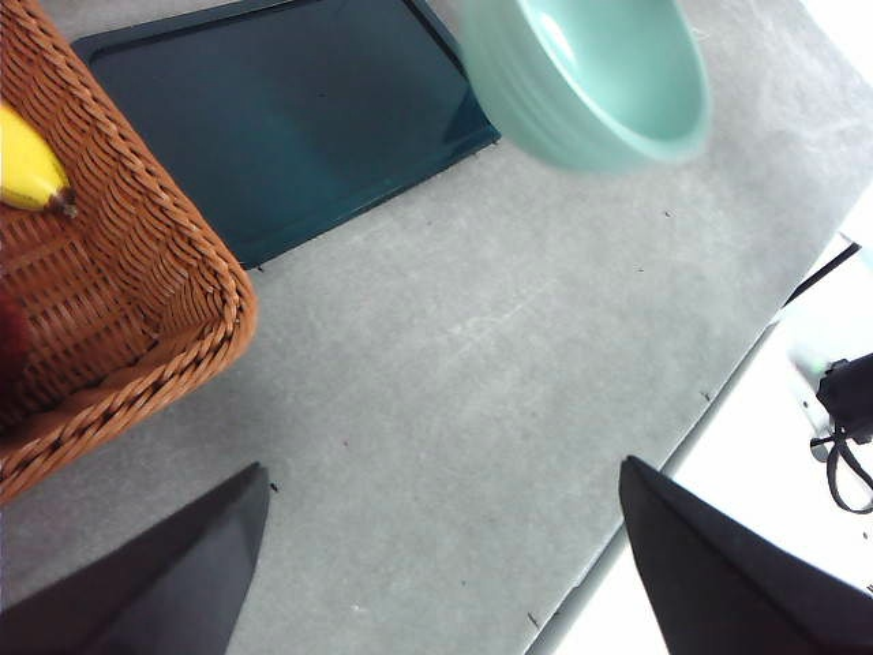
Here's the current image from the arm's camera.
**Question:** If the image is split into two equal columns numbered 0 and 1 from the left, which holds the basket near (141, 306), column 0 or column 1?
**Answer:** column 0

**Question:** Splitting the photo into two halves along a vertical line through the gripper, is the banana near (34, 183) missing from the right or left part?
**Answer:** right

